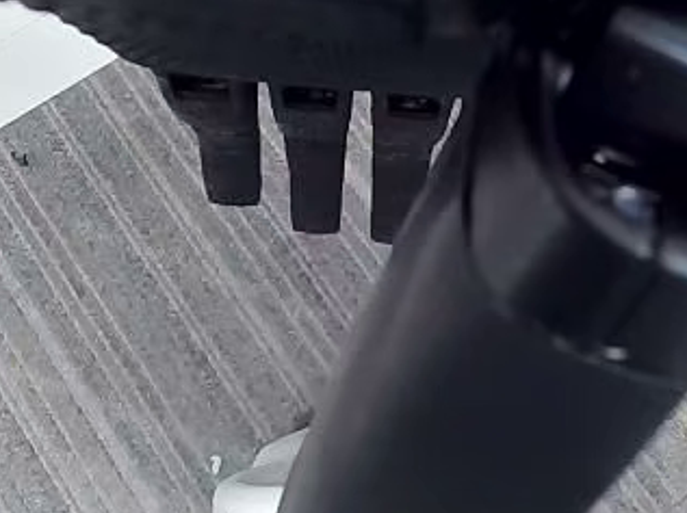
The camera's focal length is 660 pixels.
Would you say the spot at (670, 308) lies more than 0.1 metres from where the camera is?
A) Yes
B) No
B
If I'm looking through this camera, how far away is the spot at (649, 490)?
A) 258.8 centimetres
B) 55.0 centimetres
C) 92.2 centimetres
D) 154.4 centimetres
B
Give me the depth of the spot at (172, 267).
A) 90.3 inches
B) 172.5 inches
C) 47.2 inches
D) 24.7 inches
D
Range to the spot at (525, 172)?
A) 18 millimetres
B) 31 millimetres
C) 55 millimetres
C
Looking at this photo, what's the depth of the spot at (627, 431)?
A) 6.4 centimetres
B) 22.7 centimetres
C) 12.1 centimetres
A
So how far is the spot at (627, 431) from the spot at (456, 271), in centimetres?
2.4 centimetres
